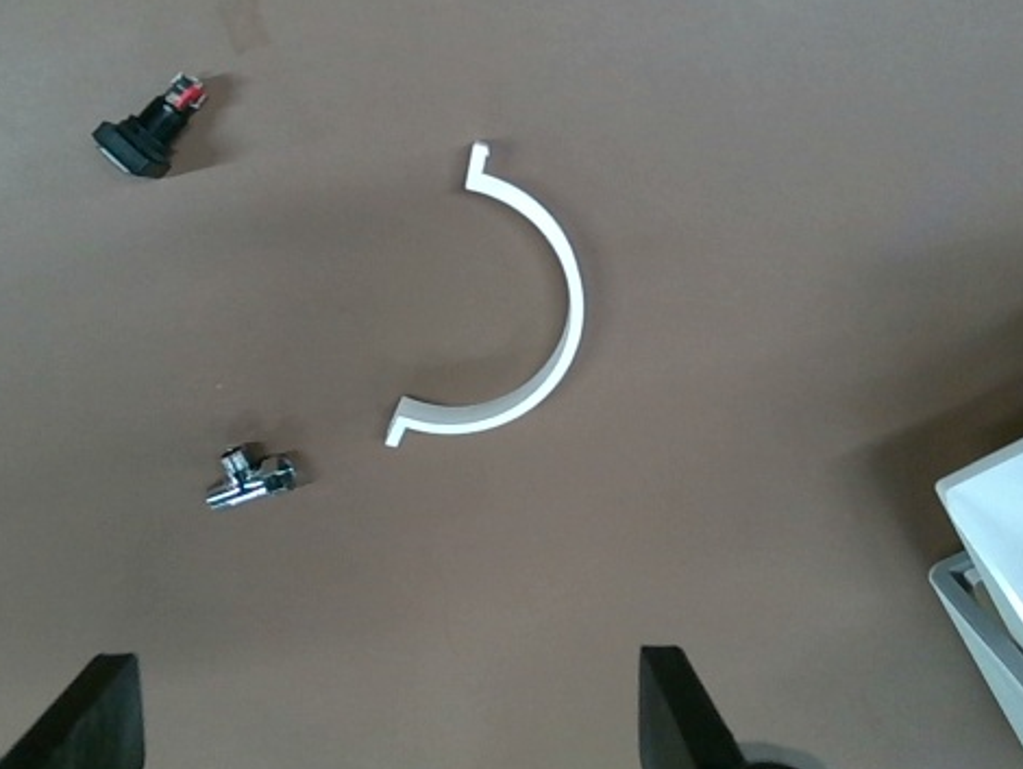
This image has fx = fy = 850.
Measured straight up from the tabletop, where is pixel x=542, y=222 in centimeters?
Its height is 1.5 centimeters.

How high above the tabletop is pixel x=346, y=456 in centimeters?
It's 0.0 centimeters up.

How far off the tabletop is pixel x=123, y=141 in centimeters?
It's 4.2 centimeters up.

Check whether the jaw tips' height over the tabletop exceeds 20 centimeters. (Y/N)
Y

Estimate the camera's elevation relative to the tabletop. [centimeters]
It's 50.0 centimeters up.

